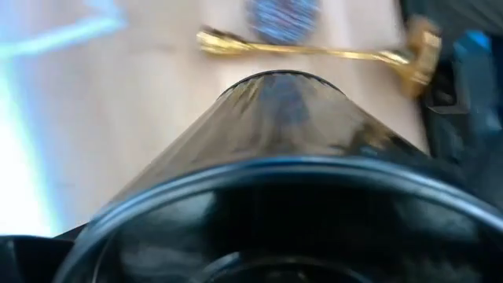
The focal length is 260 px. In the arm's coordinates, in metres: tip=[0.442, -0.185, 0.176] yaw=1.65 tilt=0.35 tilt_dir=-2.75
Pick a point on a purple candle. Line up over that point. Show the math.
Purple candle: at (283, 16)
Spot straight below the gripper: (281, 158)
Error right in the image: about 0.003 m
Error up in the image: about 0.151 m
Image right, in the arm's axes = (cos(yaw), sin(yaw)) = (cos(1.65), sin(1.65)) = (-0.079, 0.997)
Image up, in the arm's axes = (-sin(yaw), cos(yaw)) = (-0.997, -0.079)
Move = error right * image right + error up * image up = 0.003 * (-0.079, 0.997) + 0.151 * (-0.997, -0.079) = (-0.151, -0.009) m
New position = tip + move = (0.442, -0.185) + (-0.151, -0.009) = (0.291, -0.194) m
Distance to move = sqrt((-0.151)^2 + (-0.009)^2) = 0.151 m
Lined up to begin with (within 0.02 m)? 0.151 >= 0.02, so no
